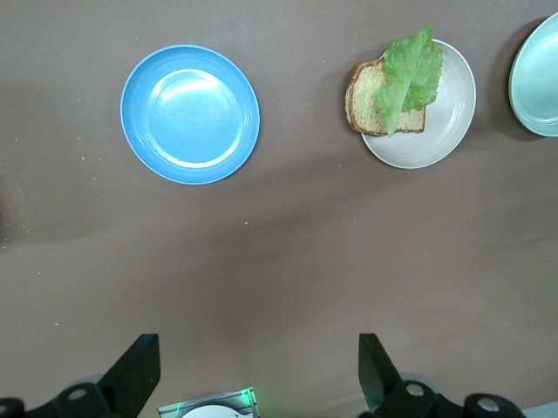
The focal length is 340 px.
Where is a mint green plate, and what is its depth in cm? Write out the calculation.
Pixel: (534, 76)
Opposite edges: (533, 30), (533, 131)
Size in the image = 131 − 30 = 101 px
Real size ≈ 15.8 cm
Distance from the camera = focal length × real size / size in the image = 340 × 15.8 / 101 = 53.2 cm
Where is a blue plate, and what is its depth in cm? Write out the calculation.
Pixel: (190, 111)
Opposite edges: (139, 63), (241, 165)
Size in the image = √((241 − 139)² + (165 − 63)²) = 144 px
Real size ≈ 19.9 cm
Distance from the camera = focal length × real size / size in the image = 340 × 19.9 / 144 = 47.0 cm
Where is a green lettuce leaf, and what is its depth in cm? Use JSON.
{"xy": [413, 57], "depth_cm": 47.7}
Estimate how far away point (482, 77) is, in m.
0.555
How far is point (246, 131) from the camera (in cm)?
52.1
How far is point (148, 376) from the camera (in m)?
0.138
